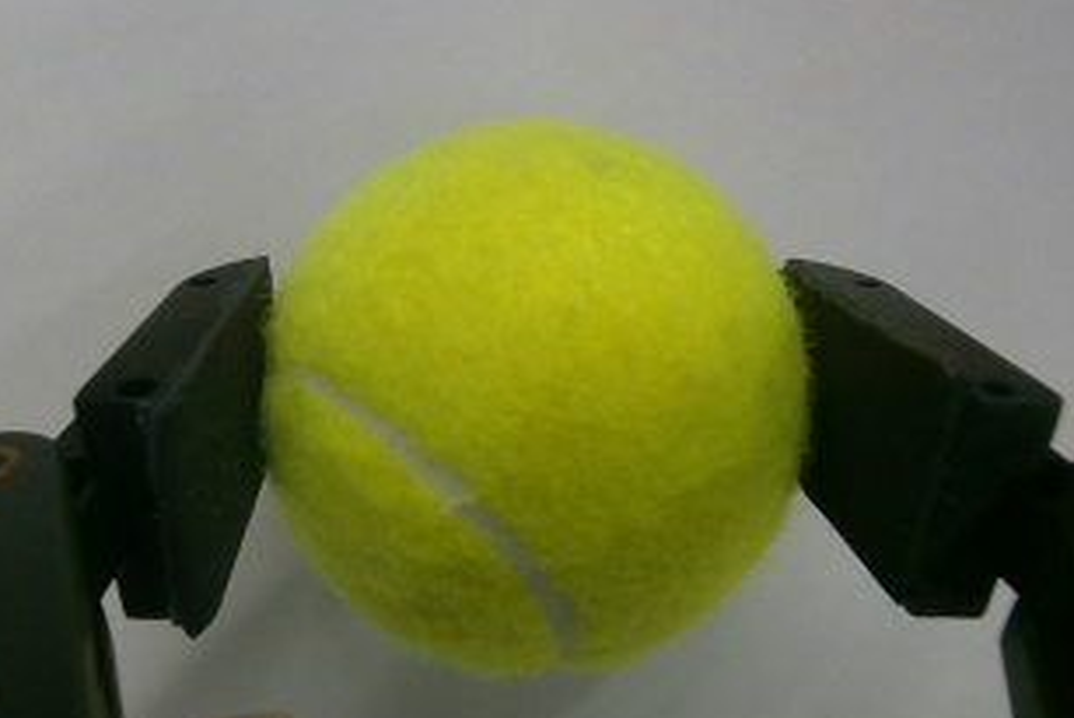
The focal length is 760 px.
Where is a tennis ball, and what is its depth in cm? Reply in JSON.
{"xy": [533, 383], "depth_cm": 7.9}
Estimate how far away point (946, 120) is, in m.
0.171
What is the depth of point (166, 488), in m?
0.076
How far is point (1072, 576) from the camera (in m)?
0.071
